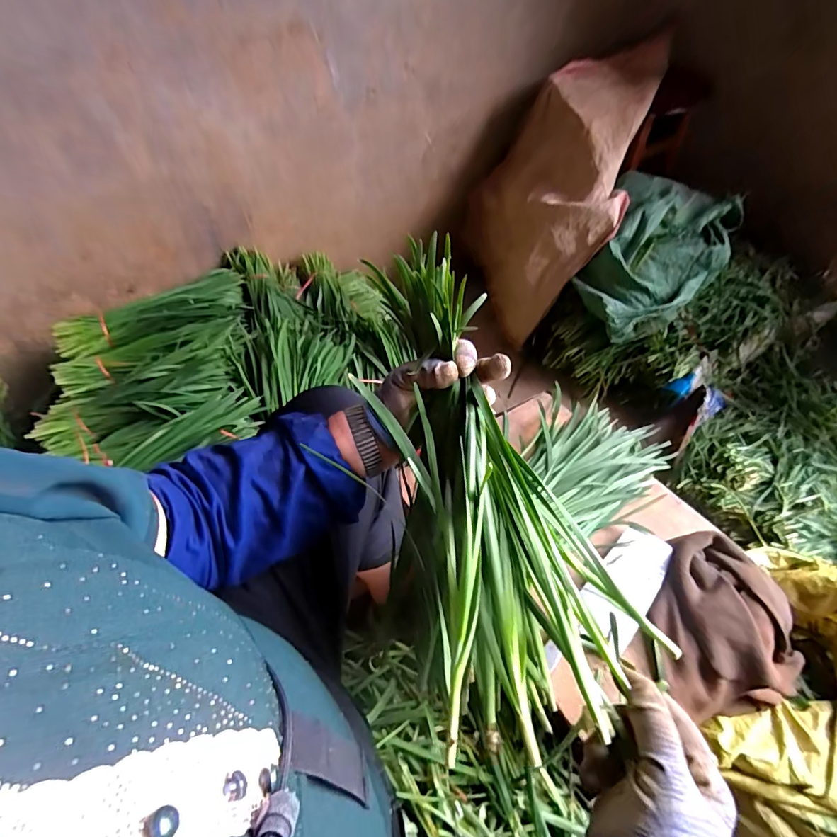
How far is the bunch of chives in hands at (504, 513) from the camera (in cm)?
37.7
